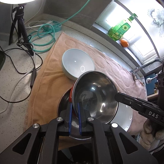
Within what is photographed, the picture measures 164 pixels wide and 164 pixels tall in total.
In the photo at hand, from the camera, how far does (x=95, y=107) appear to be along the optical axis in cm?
17.0

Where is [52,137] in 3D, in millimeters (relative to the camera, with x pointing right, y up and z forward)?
(-24, -47, 49)

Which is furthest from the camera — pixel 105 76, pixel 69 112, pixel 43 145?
pixel 105 76

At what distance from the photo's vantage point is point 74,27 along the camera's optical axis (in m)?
0.433

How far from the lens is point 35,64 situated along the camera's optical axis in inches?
9.90

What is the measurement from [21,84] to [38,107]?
0.108 m

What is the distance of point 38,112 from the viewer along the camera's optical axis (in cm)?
18.0

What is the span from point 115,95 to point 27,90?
0.261 m

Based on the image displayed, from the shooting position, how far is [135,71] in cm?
50.9

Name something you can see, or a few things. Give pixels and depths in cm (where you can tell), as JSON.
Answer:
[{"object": "pale blue bowl", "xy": [77, 64], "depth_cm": 26.0}, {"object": "flat steel plate", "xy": [63, 101]}, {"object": "tripod", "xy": [19, 25]}, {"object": "peach towel", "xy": [46, 80], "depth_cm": 21.9}, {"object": "green soap bottle", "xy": [120, 29], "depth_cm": 38.9}]

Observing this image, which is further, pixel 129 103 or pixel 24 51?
pixel 24 51

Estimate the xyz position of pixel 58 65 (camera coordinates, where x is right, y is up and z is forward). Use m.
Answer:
(-0.083, 0.059, 0.258)

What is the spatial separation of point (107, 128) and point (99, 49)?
50.7cm

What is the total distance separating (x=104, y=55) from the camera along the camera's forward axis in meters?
0.415

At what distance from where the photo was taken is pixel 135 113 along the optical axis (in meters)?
0.406

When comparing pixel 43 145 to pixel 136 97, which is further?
pixel 136 97

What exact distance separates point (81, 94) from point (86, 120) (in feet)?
0.279

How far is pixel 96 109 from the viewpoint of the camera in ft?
0.556
